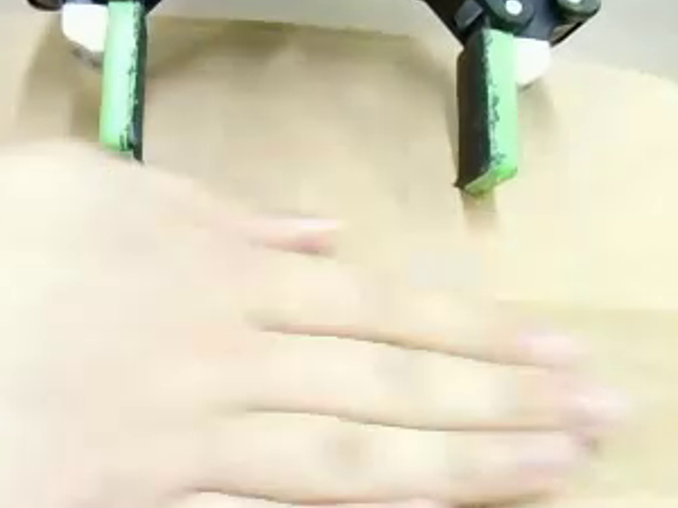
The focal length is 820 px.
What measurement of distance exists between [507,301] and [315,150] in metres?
0.069

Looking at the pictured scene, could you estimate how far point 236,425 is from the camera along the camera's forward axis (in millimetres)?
158

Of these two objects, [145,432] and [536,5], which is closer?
[145,432]

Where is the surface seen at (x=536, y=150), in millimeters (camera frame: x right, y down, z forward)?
(60, -32, 245)

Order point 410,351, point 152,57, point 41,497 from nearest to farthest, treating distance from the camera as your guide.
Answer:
point 41,497 < point 410,351 < point 152,57

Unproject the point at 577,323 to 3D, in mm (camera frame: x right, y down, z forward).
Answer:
(63, 17, 209)

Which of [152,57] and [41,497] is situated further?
[152,57]

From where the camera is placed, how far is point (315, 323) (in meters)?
0.177

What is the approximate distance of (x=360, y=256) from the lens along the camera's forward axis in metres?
0.212

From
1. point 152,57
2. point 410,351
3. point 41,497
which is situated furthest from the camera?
point 152,57

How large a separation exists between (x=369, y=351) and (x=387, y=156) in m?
0.076

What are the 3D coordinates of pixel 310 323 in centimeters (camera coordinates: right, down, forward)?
(-0.6, 1.5, 17.7)

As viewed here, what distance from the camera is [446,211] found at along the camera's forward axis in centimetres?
22.3

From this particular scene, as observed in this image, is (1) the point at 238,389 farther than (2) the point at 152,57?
No

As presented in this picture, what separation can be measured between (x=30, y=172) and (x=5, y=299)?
0.093ft

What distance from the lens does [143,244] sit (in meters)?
0.164

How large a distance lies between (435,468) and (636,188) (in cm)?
12.5

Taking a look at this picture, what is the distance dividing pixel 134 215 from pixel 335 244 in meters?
0.058

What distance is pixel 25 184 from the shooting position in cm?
15.5

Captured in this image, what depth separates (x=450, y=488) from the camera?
0.170 meters

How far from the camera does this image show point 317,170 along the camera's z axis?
0.747ft

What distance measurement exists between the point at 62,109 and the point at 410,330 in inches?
4.48

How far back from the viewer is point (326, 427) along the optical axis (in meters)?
0.165
